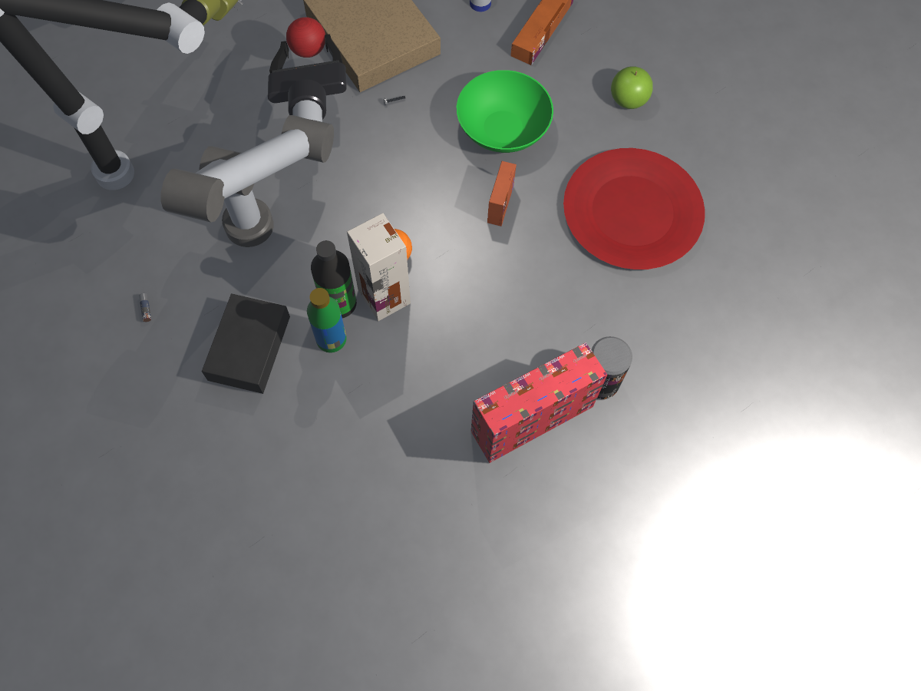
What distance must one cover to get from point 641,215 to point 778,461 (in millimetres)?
501

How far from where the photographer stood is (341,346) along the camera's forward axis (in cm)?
156.9

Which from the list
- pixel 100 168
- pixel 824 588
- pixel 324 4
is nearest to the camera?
pixel 824 588

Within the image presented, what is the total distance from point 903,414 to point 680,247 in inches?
18.45

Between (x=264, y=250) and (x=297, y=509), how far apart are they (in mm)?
478

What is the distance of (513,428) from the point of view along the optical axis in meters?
1.38

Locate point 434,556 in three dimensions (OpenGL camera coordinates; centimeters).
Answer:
(-4.0, -33.0, -144.0)

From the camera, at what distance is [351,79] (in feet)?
5.90

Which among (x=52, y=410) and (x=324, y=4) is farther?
(x=324, y=4)

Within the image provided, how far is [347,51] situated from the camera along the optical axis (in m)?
1.77

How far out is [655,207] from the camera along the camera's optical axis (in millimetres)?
1693

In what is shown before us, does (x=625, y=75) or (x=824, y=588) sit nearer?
(x=824, y=588)

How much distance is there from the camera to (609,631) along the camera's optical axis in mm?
1400

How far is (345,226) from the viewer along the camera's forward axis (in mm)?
1672

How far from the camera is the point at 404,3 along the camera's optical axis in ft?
5.96

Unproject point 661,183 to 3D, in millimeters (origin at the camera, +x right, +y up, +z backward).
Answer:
(374, 301, -1712)

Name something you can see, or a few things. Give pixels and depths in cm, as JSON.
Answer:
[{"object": "battery", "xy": [145, 307], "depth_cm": 158.6}, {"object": "bottle", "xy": [334, 276], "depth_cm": 146.9}]

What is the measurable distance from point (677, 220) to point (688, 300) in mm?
159
